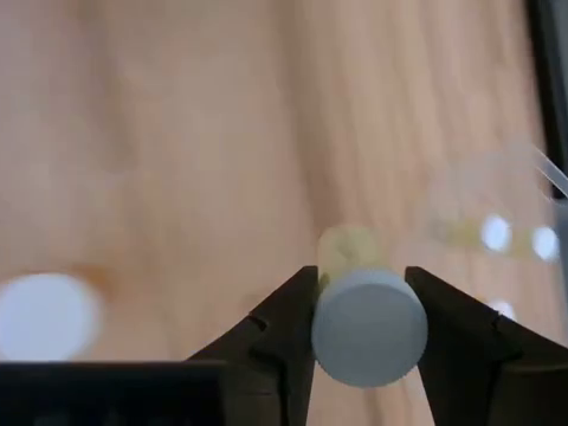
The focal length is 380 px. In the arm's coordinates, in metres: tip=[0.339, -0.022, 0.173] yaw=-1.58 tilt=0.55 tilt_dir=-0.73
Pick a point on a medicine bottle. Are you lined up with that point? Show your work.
Medicine bottle: pixel (368, 322)
Where the gripper would land: (252, 251)
Offset right in the image ≈ -0.012 m, ignoring height (the point only appears right of the landing spot because of the viewpoint)
Offset up in the image ≈ -0.005 m
Image right, in the arm's axes = (cos(yaw), sin(yaw)) = (cos(-1.58), sin(-1.58)) = (-0.009, -1.000)
Image up, in the arm's axes = (-sin(yaw), cos(yaw)) = (1.000, -0.009)
Move = offset right × image right + offset up × image up = -0.012 × (-0.009, -1.000) + (-0.005) × (1.000, -0.009) = (-0.005, 0.012) m
Goal = tip + move = (0.339, -0.022) + (-0.005, 0.012) = (0.334, -0.010) m
Length of the move = √((-0.005)² + 0.012²) = 0.013 m
Lined up (within 0.02 m)? 0.013 < 0.02, so yes
